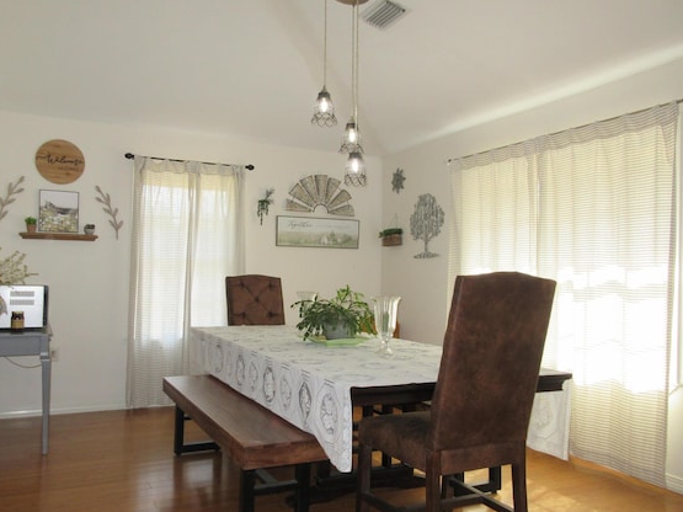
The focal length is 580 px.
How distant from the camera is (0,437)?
3727 millimetres

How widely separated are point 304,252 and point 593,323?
275 centimetres

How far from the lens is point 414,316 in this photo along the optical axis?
17.1 ft

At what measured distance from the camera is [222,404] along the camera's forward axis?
9.35 ft

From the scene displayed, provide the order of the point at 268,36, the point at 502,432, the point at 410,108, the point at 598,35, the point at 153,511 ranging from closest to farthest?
the point at 502,432
the point at 153,511
the point at 598,35
the point at 268,36
the point at 410,108

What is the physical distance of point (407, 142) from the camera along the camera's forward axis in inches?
209

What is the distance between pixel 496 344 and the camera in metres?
2.07

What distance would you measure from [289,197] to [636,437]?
11.2 ft

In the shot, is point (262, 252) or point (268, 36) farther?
point (262, 252)

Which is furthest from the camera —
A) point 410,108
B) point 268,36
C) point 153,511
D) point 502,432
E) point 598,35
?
point 410,108

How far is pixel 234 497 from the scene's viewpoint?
279 centimetres

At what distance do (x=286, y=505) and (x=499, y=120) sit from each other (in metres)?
3.12

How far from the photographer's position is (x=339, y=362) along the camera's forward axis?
2393mm

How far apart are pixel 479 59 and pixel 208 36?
176 centimetres

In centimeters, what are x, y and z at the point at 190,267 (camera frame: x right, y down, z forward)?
(-127, 10, 480)

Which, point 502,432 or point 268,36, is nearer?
point 502,432

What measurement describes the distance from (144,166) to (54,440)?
218 centimetres

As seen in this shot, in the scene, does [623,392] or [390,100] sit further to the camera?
[390,100]

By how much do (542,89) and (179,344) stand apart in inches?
133

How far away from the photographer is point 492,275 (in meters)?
2.00

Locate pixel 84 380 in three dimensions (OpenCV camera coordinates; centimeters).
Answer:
(-204, 99, 453)

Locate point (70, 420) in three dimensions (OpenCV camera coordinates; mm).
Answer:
(-2010, 1220, 4226)

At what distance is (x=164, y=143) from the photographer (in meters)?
4.88
